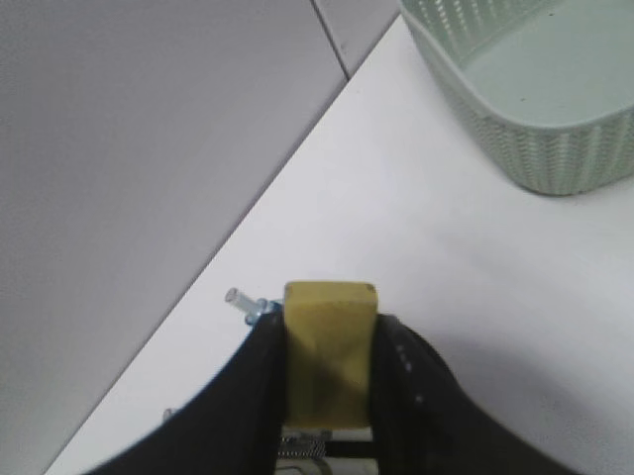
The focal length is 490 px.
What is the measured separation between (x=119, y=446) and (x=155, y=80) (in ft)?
0.71

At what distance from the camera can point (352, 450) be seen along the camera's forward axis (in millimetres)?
166

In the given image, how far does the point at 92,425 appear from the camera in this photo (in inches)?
12.22

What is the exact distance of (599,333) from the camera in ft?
0.76

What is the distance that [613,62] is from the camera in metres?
0.29

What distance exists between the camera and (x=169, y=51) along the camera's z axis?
0.25 metres

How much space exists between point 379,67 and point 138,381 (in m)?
0.27

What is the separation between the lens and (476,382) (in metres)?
0.24

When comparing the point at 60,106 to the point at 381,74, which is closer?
the point at 60,106

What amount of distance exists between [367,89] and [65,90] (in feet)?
0.65

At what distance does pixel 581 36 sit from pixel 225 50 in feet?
0.72

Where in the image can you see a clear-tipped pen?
(246, 304)

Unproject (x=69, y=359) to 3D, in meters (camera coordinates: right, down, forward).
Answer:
(-0.145, 0.082, 0.288)

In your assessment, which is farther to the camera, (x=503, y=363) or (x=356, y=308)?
(x=503, y=363)

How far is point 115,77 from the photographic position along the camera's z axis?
23.6 cm

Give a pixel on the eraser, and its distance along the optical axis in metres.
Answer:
(327, 361), 0.109 metres

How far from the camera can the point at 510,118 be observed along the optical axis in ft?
0.66

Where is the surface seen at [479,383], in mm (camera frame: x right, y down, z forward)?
(80, 81, 241)

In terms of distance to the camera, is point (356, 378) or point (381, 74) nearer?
point (356, 378)
